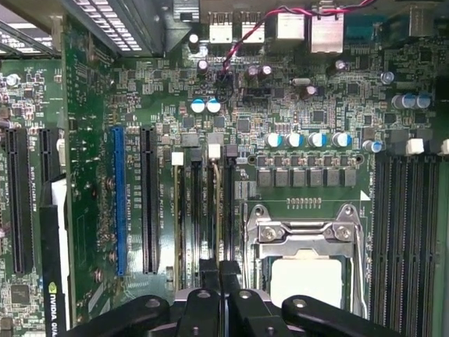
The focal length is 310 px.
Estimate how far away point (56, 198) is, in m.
0.13
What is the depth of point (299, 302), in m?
0.10
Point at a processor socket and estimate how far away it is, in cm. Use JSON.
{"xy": [305, 267], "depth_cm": 18.9}
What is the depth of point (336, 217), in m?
0.19
